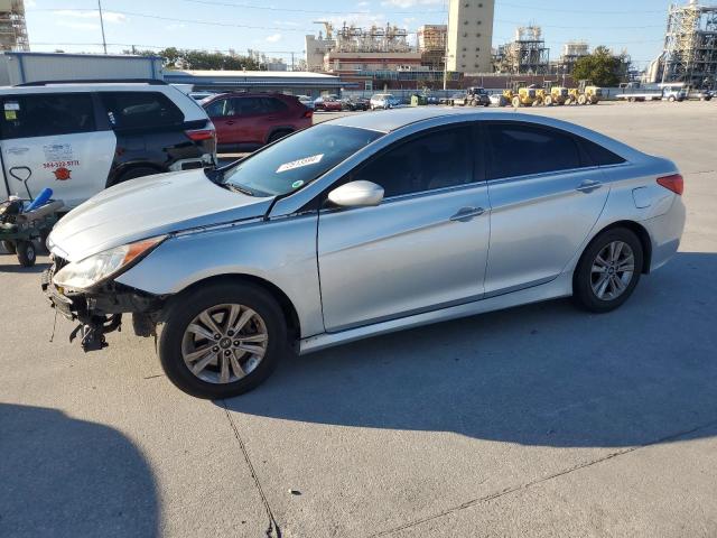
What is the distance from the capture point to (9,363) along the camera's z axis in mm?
3744

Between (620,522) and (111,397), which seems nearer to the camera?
(620,522)

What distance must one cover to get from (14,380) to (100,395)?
65 centimetres

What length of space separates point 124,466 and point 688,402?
3.15 meters

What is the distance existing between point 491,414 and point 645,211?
95.7 inches

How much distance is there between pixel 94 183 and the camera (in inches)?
278

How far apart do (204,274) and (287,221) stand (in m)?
0.58

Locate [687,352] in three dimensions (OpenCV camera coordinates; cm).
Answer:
(231, 59, 391)

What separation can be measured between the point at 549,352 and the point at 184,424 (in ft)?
8.10

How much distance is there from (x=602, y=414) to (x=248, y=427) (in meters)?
2.01

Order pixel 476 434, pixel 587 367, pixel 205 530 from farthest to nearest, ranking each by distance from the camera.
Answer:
1. pixel 587 367
2. pixel 476 434
3. pixel 205 530

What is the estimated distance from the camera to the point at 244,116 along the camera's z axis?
13781 millimetres

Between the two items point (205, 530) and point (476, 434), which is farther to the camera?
point (476, 434)

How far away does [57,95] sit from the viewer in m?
6.96

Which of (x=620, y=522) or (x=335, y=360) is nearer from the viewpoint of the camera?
(x=620, y=522)

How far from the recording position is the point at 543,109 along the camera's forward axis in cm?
5038

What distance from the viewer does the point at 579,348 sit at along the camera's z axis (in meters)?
3.97

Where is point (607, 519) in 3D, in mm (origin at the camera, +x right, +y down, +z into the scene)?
(1078, 1083, 2402)

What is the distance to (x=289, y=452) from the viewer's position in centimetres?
287

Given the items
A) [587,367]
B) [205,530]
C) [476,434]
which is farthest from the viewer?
[587,367]

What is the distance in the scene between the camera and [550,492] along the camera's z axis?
2.57 meters

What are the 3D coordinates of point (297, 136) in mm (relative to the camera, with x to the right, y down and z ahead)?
(-502, -1092, 4570)

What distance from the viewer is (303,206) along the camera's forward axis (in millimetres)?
3365
